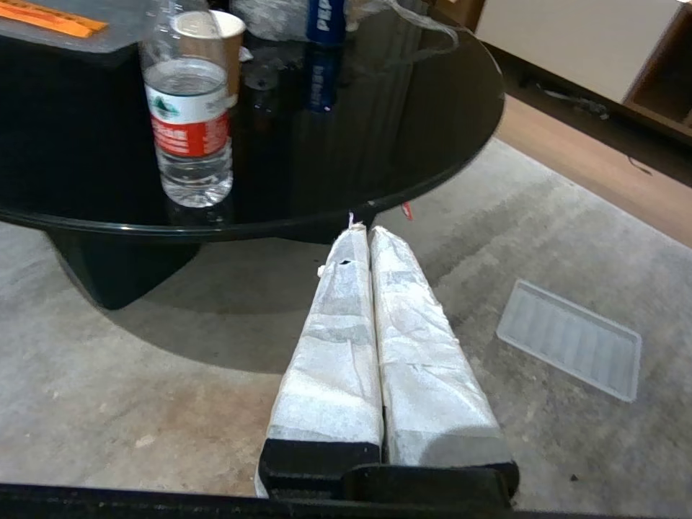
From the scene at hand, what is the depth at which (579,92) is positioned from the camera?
1778 mm

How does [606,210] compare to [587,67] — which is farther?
[587,67]

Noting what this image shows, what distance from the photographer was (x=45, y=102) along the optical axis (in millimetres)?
544

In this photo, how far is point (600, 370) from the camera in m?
0.928

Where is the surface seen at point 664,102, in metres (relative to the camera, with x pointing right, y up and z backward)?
(0.987, 0.487, -1.497)

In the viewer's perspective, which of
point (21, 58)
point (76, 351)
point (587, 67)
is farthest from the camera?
point (587, 67)

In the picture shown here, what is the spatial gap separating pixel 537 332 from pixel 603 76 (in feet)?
3.454

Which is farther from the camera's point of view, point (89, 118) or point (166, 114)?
point (89, 118)

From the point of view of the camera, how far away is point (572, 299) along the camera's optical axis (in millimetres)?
1054

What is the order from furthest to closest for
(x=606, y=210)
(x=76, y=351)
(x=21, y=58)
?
1. (x=606, y=210)
2. (x=76, y=351)
3. (x=21, y=58)

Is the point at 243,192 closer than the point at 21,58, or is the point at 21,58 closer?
the point at 243,192

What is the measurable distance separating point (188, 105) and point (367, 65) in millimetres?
431

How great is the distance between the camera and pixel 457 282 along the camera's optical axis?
3.403 feet

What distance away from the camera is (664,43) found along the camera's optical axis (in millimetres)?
1405

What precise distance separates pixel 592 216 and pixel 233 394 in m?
1.047

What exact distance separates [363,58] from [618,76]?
1181 millimetres

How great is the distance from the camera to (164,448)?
70.5 cm

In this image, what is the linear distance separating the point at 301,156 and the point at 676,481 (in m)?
0.819

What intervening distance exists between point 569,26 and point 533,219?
779 mm

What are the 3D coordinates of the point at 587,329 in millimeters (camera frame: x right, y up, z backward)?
(506, -147, -997)

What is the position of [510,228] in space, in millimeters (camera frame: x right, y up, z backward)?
(412, 76, -1196)

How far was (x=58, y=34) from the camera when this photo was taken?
2.146 feet

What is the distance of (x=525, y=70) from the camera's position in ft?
6.099
